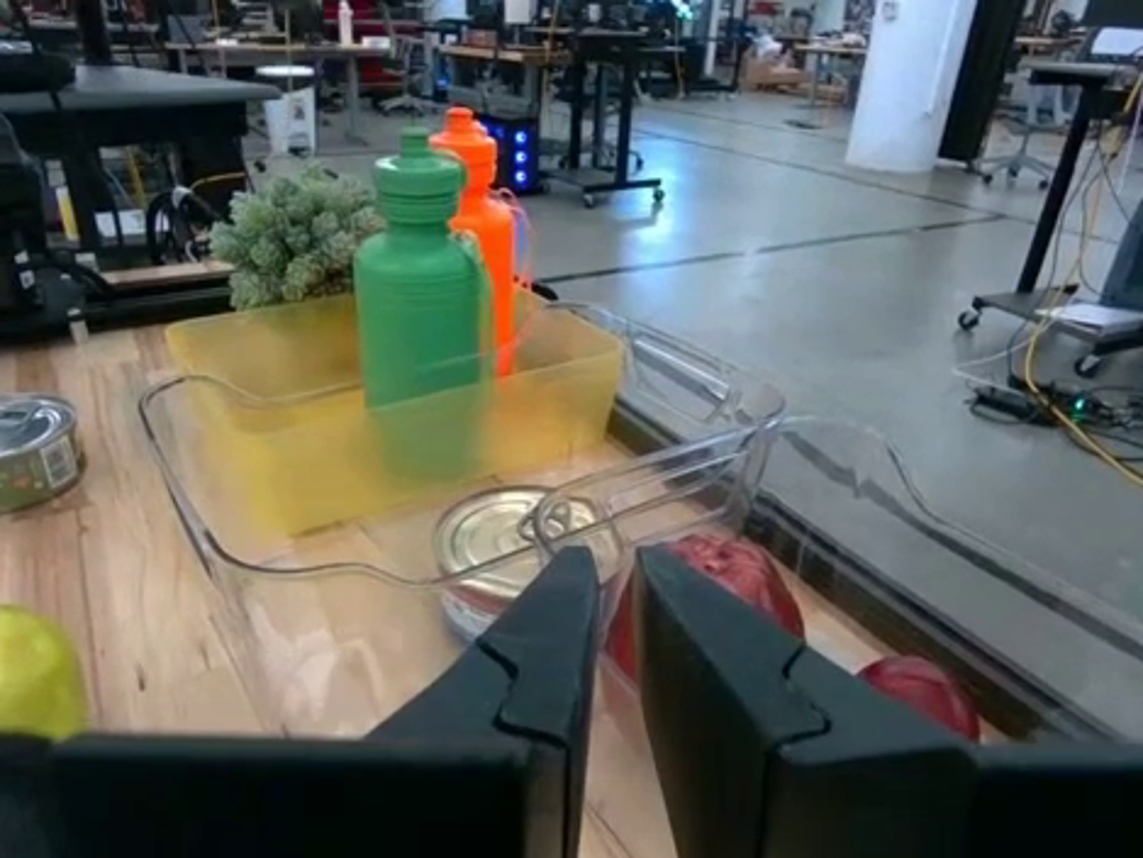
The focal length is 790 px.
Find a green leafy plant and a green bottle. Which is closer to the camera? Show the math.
Green leafy plant: pixel (303, 220), depth ≈ 56.0 cm
Green bottle: pixel (417, 264), depth ≈ 42.1 cm
Compare the depths: 42.1 < 56.0
Closer to the camera: green bottle
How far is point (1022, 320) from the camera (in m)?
3.270
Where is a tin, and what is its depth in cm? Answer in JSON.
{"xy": [486, 525], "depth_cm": 36.9}
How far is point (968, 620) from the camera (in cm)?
35.6
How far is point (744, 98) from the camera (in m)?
7.021
